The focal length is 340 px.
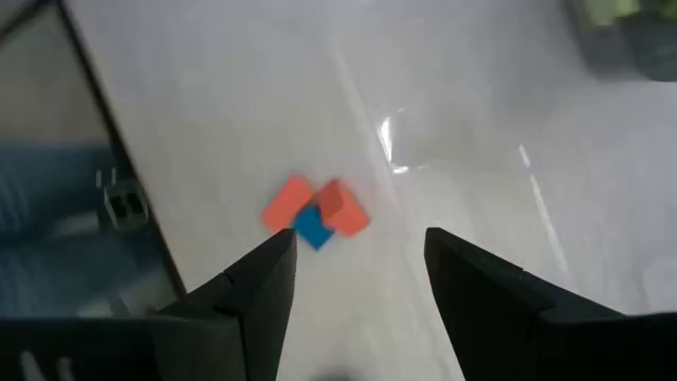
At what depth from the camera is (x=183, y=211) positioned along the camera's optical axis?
414 millimetres

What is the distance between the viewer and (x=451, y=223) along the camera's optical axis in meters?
0.325

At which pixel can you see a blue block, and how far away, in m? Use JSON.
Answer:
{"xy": [315, 212], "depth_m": 0.353}

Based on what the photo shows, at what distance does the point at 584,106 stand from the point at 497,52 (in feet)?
0.270

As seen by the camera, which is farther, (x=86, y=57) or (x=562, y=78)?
(x=86, y=57)

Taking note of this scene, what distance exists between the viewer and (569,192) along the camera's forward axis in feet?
0.957

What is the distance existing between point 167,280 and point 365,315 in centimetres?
25.5

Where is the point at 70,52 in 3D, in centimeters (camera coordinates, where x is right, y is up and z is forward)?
(-33.3, 17.3, 42.7)

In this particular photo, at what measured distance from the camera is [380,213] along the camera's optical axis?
1.128 feet

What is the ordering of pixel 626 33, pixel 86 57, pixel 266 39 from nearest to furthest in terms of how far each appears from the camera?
pixel 626 33 → pixel 266 39 → pixel 86 57

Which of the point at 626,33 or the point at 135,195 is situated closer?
the point at 626,33

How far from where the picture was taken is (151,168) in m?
0.417

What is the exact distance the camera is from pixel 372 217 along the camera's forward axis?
1.137 feet

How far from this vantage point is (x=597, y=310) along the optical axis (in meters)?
0.061

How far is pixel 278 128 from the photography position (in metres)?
0.360

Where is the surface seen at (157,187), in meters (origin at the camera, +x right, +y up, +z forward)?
(-0.219, 0.003, 0.419)

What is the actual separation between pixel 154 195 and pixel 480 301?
431 mm

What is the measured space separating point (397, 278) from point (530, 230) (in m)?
0.132
